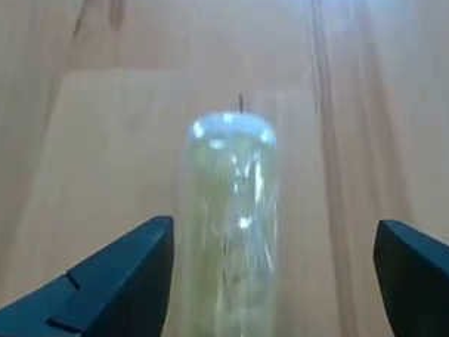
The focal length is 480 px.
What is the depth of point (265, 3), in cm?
20.0
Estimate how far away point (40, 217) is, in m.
0.15
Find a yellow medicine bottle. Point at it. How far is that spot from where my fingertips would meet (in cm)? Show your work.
Where the fingertips would meet: at (277, 243), depth ≈ 11.0 cm
Yellow medicine bottle: at (232, 237), depth ≈ 13.3 cm
Forward = object depth - fingertip depth = 13.3 - 11.0 = 2.3 cm
Right of the fingertips ≈ -1.0 cm
Down from the fingertips ≈ 0.2 cm
Distance = sqrt(forward^2 + right^2 + down^2) = sqrt(2.3^2 + (-1.0)^2 + 0.2^2) = 2.5 cm
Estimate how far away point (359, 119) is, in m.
0.16
